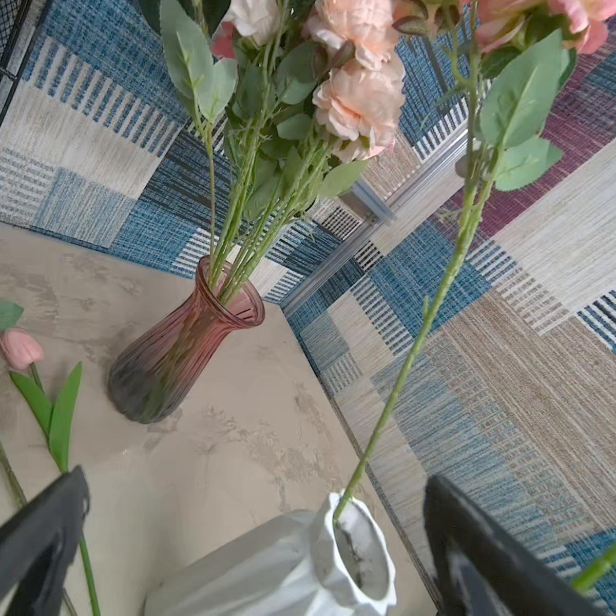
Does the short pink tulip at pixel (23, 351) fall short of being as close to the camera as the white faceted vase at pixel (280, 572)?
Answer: Yes.
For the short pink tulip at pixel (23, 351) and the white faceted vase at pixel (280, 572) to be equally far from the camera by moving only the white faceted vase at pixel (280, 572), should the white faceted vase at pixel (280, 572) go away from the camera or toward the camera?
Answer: Away from the camera.
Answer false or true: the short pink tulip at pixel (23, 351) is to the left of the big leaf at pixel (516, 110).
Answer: True.
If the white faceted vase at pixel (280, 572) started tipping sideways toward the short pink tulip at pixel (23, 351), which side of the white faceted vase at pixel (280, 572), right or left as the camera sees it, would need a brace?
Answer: Left.
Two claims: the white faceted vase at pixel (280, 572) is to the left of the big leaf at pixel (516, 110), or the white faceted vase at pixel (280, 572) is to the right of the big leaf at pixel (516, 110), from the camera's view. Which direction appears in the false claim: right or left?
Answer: Right.
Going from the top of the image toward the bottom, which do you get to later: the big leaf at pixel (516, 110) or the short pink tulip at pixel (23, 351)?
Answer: The short pink tulip.
